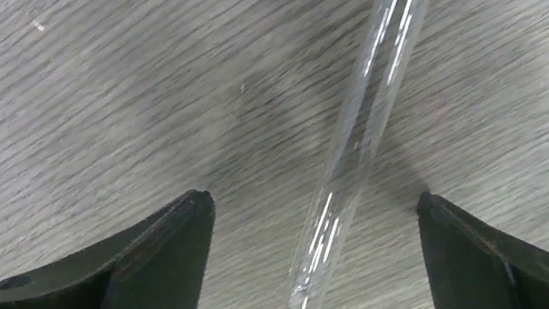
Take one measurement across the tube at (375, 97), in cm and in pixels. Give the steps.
Actual span ≈ 1.5 cm
Endpoints: (348, 89), (393, 103)
Span in the image = √((393 - 348)² + (103 - 89)²) = 47 px
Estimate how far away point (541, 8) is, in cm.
12.8
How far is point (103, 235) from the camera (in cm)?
16.7
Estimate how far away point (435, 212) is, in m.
0.133
